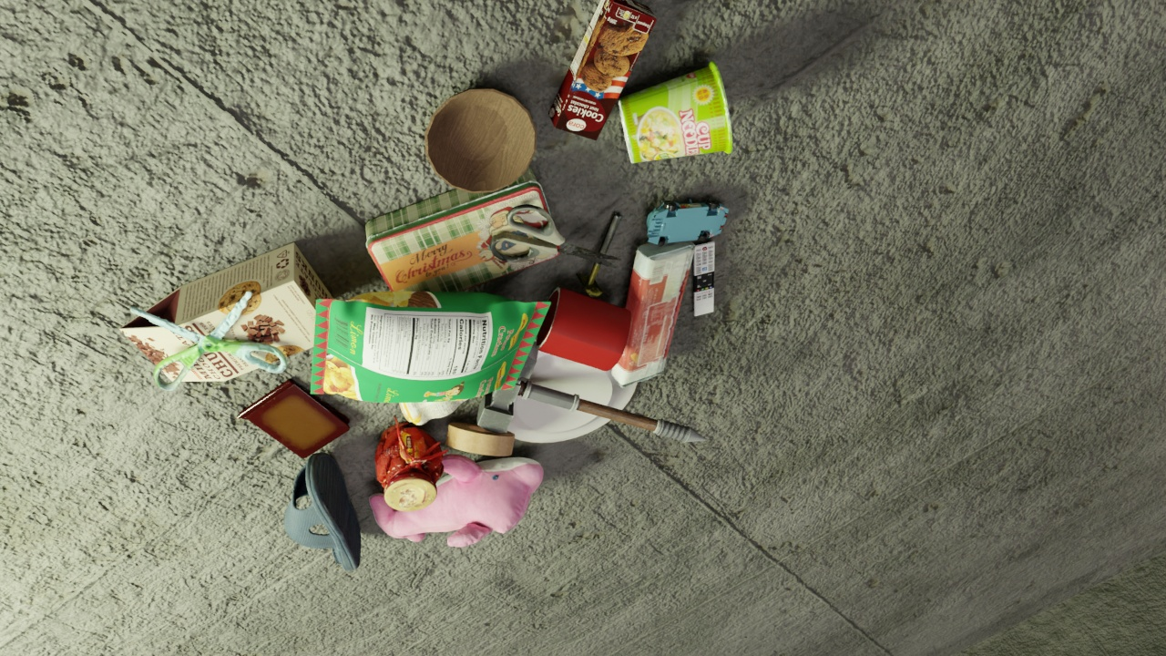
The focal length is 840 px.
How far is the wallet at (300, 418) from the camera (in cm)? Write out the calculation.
Edges: (238, 415), (349, 427)
Actual size ≈ 14.7 cm
Size in the image = √((349 − 238)² + (427 − 415)²) = 112 px
Depth = focal length × actual size ÷ size in the image = 840 × 14.7 ÷ 112 = 110.2 cm
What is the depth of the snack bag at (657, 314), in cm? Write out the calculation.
Edges: (665, 244), (639, 381)
Actual size ≈ 18.5 cm
Size in the image = √((665 − 639)² + (381 − 244)²) = 139 px
Depth = focal length × actual size ÷ size in the image = 840 × 18.5 ÷ 139 = 111.8 cm
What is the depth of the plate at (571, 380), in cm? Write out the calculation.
Edges: (529, 374), (627, 404)
Actual size ≈ 14.7 cm
Size in the image = √((627 − 529)² + (404 − 374)²) = 102 px
Depth = focal length × actual size ÷ size in the image = 840 × 14.7 ÷ 102 = 121.1 cm
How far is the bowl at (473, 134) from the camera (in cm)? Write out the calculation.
Edges: (425, 140), (535, 140)
Actual size ≈ 11.6 cm
Size in the image = 535 − 425 = 110 px
Depth = focal length × actual size ÷ size in the image = 840 × 11.6 ÷ 110 = 88.6 cm
